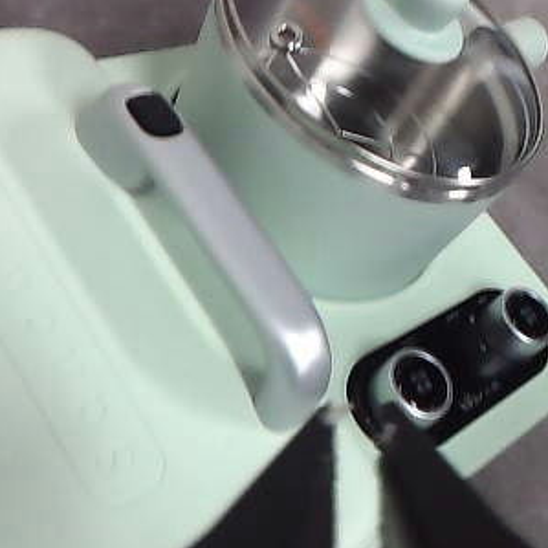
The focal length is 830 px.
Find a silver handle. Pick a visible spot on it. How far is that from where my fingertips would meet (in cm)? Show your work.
Where the fingertips would meet: at (364, 431), depth ≈ 12.3 cm
Silver handle: at (131, 131), depth ≈ 30.2 cm
Ahead = object depth - fingertip depth = 30.2 - 12.3 = 17.9 cm
Right of the fingertips ≈ -8.3 cm
Down from the fingertips ≈ -6.6 cm
Total distance = sqrt(ahead^2 + right^2 + down^2) = sqrt(17.9^2 + (-8.3)^2 + (-6.6)^2) = 20.8 cm
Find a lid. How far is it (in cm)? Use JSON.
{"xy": [367, 43], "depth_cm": 34.8}
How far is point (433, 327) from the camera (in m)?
0.405
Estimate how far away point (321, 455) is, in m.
0.103
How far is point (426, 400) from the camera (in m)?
0.358
